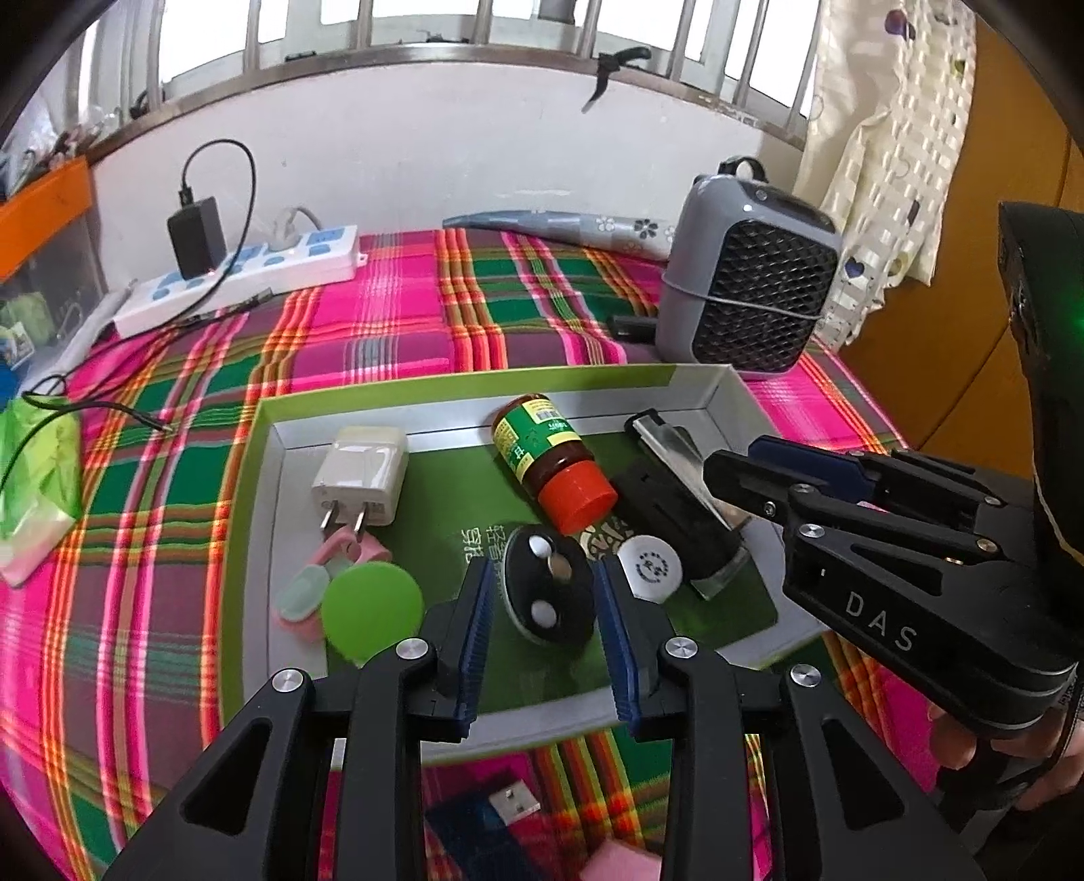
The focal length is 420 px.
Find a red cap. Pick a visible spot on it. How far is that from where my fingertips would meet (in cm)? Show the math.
Where the fingertips would meet: pixel (540, 569), depth ≈ 13.1 cm
Red cap: pixel (577, 497), depth ≈ 15.3 cm
Forward = object depth - fingertip depth = 15.3 - 13.1 = 2.2 cm
Right of the fingertips ≈ 1.4 cm
Down from the fingertips ≈ -2.1 cm
Total distance = √(forward² + right² + down²) = √(2.2² + 1.4² + (-2.1)²) = 3.3 cm
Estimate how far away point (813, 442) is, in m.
0.237
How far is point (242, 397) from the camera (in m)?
0.197
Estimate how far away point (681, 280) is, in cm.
21.1
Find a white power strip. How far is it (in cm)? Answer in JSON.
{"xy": [325, 258], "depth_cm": 27.0}
